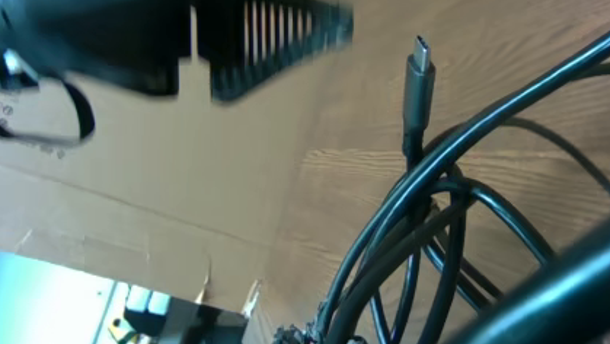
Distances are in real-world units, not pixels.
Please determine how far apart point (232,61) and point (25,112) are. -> Approx. 31.7 inches.
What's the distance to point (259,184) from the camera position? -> Approx. 39.7 inches.
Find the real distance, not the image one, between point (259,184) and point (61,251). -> Approx. 15.5 inches.
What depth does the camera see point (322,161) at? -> Approx. 35.4 inches.
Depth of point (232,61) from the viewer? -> Approx. 8.9 inches.
